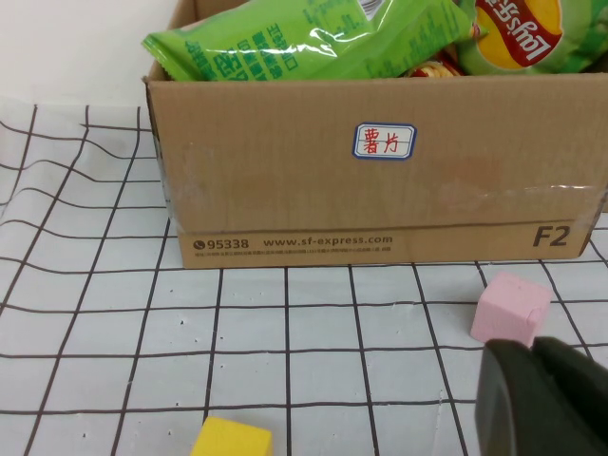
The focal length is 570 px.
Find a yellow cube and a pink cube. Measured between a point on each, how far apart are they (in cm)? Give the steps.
Yellow cube: at (233, 439), depth ≈ 28.7 cm
Pink cube: at (511, 309), depth ≈ 35.5 cm
Gap across the image ≈ 17.3 cm
Depth gap = 35.5 - 28.7 = 6.8 cm
Straight-line distance = √(gap across the image² + depth gap²) = √(17.3² + 6.8²) = 18.6 cm
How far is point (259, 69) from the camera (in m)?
0.35
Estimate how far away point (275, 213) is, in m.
0.40
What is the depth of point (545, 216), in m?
0.41
